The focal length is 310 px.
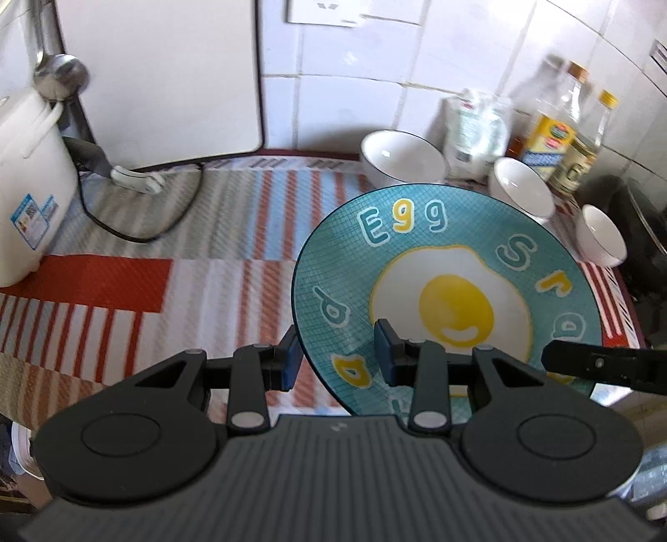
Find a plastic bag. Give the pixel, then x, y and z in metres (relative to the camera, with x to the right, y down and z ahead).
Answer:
(475, 129), at (0.210, -0.207, 0.402)

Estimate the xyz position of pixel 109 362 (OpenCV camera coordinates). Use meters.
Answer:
(-0.241, 0.102, 0.250)

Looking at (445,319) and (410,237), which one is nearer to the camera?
(445,319)

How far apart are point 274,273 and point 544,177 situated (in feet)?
1.54

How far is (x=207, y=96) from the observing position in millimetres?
332

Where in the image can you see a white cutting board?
(167, 75)

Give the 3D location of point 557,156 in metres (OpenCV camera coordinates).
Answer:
(0.366, -0.181, 0.393)

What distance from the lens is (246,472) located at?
4.5 cm

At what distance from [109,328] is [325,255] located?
271mm

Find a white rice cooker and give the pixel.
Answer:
(24,196)

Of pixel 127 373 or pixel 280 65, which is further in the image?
pixel 280 65

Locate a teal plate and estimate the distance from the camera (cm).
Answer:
(437, 283), 19.5 cm

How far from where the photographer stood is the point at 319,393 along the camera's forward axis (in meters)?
0.27

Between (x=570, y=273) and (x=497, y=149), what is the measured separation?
0.33m

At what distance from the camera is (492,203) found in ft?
0.70

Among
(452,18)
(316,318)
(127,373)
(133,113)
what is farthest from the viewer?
(133,113)

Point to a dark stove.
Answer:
(642, 232)

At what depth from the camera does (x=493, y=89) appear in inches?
14.53

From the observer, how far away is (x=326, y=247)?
188mm

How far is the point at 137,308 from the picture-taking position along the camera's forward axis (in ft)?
0.95

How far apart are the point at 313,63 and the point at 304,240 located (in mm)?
235

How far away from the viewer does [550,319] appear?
16.7cm
